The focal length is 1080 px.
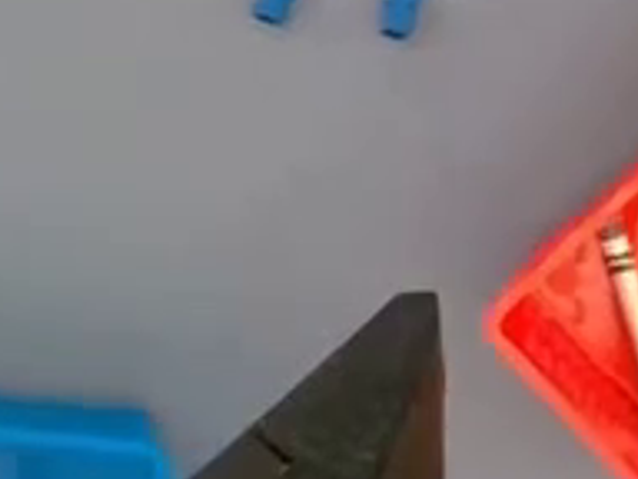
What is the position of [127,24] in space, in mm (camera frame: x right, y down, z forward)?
(-60, -68, 351)

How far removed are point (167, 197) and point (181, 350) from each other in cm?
5.1

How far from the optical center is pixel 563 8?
34.5 centimetres

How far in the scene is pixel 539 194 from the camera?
14.06 inches

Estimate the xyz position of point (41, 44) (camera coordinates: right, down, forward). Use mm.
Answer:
(-87, -62, 354)

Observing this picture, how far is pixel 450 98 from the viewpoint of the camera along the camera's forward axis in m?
0.35

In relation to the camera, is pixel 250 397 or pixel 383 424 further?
pixel 250 397

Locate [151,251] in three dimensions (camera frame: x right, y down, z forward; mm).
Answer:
(-54, 3, 366)

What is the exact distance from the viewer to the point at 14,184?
1.191ft

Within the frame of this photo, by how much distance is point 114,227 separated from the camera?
1.197ft

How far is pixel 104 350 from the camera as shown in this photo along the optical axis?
373mm

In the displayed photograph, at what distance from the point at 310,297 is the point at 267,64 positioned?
0.08 m

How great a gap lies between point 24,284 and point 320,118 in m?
0.11

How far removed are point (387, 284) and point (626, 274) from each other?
0.261 ft

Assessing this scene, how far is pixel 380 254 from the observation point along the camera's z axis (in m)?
0.36

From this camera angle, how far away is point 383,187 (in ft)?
1.18

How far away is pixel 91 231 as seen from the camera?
365 millimetres

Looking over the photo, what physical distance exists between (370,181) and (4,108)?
118 millimetres

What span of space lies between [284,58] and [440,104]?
0.173ft
